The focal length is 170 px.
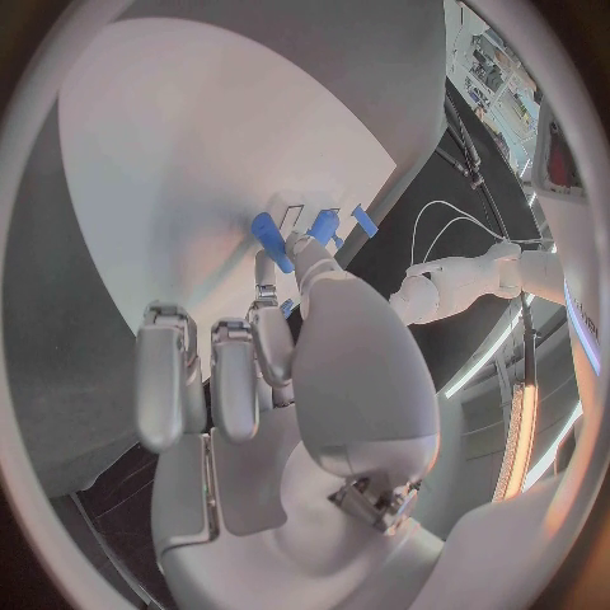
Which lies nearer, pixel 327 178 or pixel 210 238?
pixel 210 238

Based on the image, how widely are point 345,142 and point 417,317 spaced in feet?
1.029

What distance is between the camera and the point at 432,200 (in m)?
0.500

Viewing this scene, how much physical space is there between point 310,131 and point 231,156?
5.2 centimetres

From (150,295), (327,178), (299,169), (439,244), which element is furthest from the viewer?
(439,244)

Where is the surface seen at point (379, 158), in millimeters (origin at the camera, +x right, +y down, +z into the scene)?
(105, -152, 177)

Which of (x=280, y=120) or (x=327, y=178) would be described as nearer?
(x=280, y=120)

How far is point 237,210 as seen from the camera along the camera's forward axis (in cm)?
9.4

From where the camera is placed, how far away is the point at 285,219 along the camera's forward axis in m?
0.119

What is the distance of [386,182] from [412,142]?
0.271 feet

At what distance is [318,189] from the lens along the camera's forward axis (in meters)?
0.140

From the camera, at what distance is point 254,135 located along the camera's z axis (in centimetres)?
6.5

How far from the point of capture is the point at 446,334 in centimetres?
79.8

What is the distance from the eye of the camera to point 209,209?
77mm

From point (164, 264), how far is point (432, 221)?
0.797 metres

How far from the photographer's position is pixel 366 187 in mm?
217

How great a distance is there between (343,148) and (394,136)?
0.118 metres

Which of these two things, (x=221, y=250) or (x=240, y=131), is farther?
(x=221, y=250)

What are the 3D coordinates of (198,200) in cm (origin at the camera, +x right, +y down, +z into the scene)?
(-4.8, -4.0, 6.9)

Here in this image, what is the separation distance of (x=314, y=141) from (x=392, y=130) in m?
0.138

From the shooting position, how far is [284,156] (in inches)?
3.46

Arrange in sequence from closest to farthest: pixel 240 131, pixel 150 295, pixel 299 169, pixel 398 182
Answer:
pixel 240 131
pixel 150 295
pixel 299 169
pixel 398 182

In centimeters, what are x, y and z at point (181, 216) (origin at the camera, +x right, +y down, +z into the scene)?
(-5.6, -3.4, 6.7)
